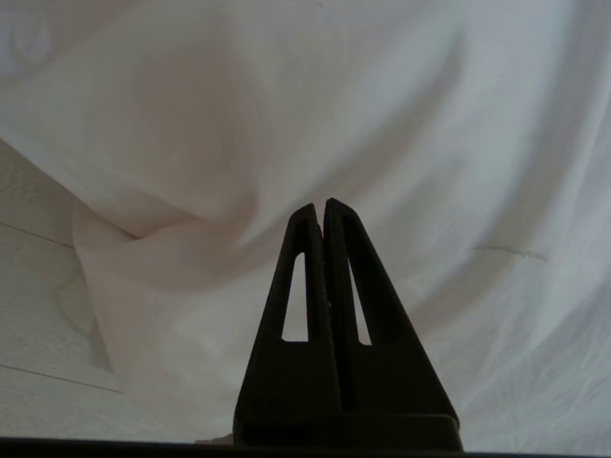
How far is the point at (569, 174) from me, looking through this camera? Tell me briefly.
21.8 centimeters from the camera.
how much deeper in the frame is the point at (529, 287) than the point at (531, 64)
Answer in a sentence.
The gap is 3.9 centimeters.
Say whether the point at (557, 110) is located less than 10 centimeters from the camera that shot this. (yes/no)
no
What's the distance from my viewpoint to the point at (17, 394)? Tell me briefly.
Somewhere near 57.6 centimeters.
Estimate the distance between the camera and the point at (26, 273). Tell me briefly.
57.4 centimeters or so.
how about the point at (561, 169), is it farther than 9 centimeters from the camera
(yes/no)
yes
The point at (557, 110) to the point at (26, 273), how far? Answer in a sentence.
It comes to 65.3 centimeters.
